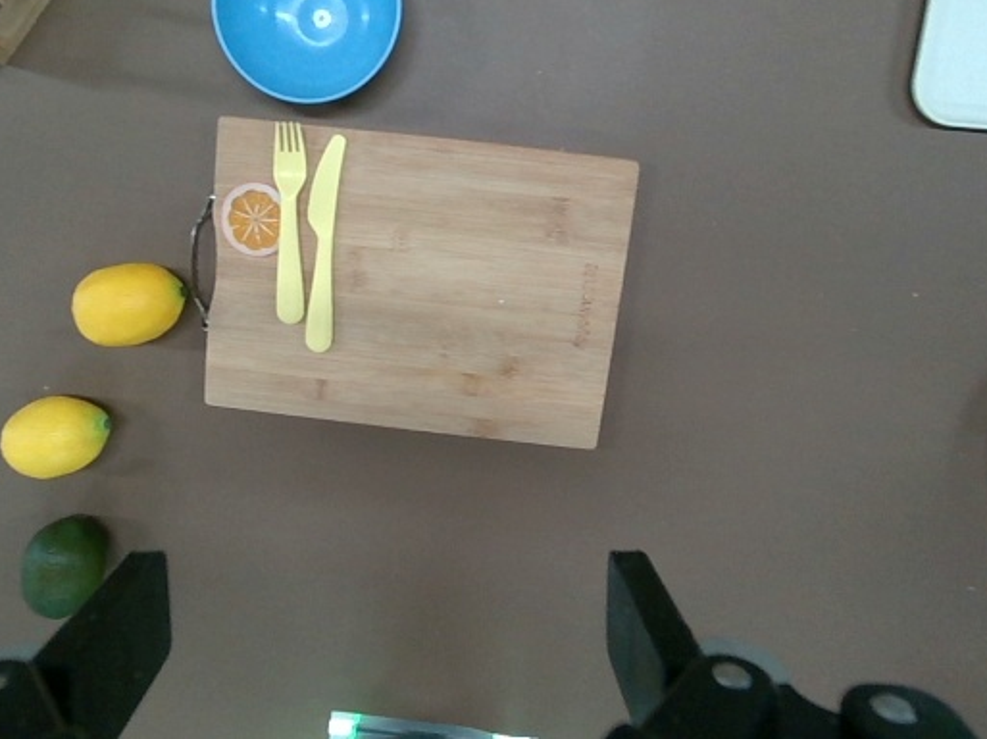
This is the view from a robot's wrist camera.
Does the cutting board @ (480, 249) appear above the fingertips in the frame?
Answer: Yes.
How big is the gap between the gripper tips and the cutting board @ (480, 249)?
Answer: Roughly 0.437 meters.
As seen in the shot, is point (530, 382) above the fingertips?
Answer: Yes.
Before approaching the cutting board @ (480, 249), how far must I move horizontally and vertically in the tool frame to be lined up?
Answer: Right: 0.043 meters and up: 0.053 meters.
